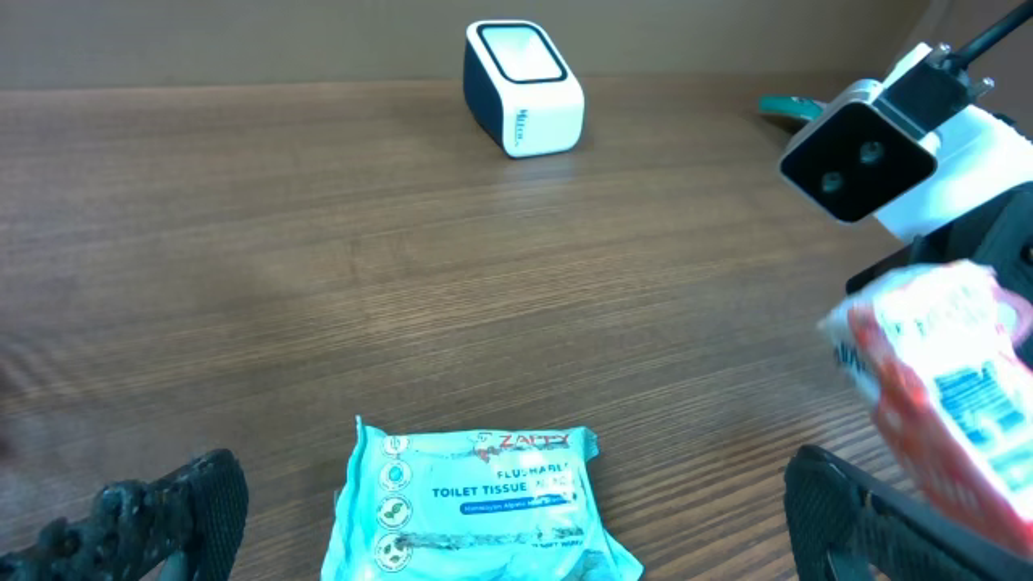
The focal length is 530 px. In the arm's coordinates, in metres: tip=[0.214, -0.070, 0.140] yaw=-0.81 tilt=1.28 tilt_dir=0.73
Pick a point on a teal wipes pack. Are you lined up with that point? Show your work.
Teal wipes pack: at (468, 502)
Spot straight below the gripper: below the picture
Gap right in the picture: about -0.002 m
Gap up in the picture: about 0.054 m
Picture right, in the arm's axes = (cos(yaw), sin(yaw)) = (cos(-0.81), sin(-0.81)) = (0.689, -0.724)
Picture up, in the arm's axes = (-sin(yaw), cos(yaw)) = (0.724, 0.689)
Move = gap right * picture right + gap up * picture up = -0.002 * (0.689, -0.724) + 0.054 * (0.724, 0.689) = (0.038, 0.039) m
New position = tip + move = (0.214, -0.070) + (0.038, 0.039) = (0.252, -0.031) m
Length of the move = sqrt(0.038^2 + 0.039^2) = 0.054 m
Lined up (within 0.02 m)? 0.054 >= 0.02, so no
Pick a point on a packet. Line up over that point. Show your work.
Packet: at (927, 331)
Spot straight below the gripper: below the picture
Gap right in the picture: about 0.079 m
Gap up in the picture: about 0.023 m
Picture right, in the arm's axes = (cos(yaw), sin(yaw)) = (cos(-0.81), sin(-0.81)) = (0.689, -0.724)
Picture up, in the arm's axes = (-sin(yaw), cos(yaw)) = (0.724, 0.689)
Move = gap right * picture right + gap up * picture up = 0.079 * (0.689, -0.724) + 0.023 * (0.724, 0.689) = (0.071, -0.041) m
New position = tip + move = (0.214, -0.070) + (0.071, -0.041) = (0.285, -0.111) m
Length of the move = sqrt(0.071^2 + (-0.041)^2) = 0.082 m
Lined up already (within 0.02 m)? 0.082 >= 0.02, so no
